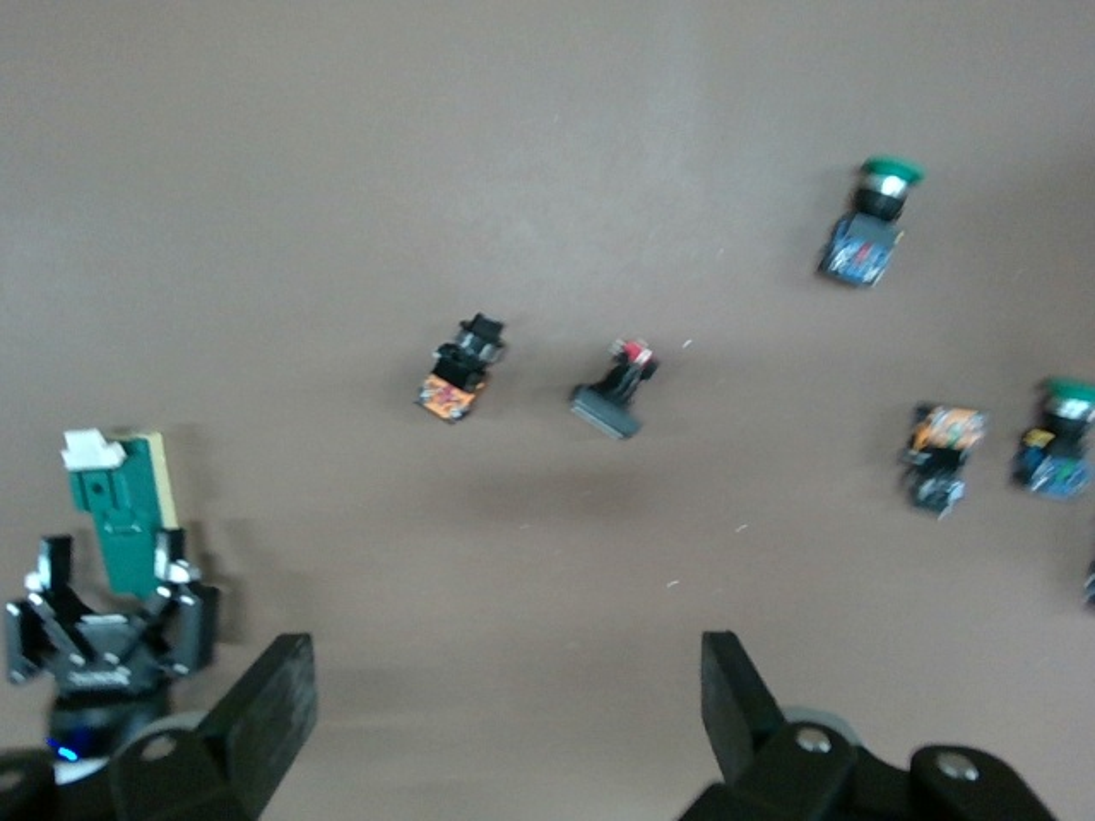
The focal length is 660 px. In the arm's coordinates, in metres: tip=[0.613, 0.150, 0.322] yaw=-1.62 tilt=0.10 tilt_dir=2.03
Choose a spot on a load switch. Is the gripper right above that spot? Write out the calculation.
Load switch: at (118, 503)
Spot straight below the gripper: (569, 421)
Offset right in the image ~ -0.322 m
Offset up in the image ~ -0.050 m
Image right, in the arm's axes = (cos(yaw), sin(yaw)) = (cos(-1.62), sin(-1.62)) = (-0.049, -0.999)
Image up, in the arm's axes = (-sin(yaw), cos(yaw)) = (0.999, -0.049)
Move = offset right * image right + offset up * image up = -0.322 * (-0.049, -0.999) + (-0.050) * (0.999, -0.049) = (-0.034, 0.324) m
Goal = tip + move = (0.613, 0.150) + (-0.034, 0.324) = (0.579, 0.474) m
Distance to move = sqrt((-0.034)**2 + 0.324**2) = 0.326 m
Lined up (within 0.02 m)? 0.326 >= 0.02, so no
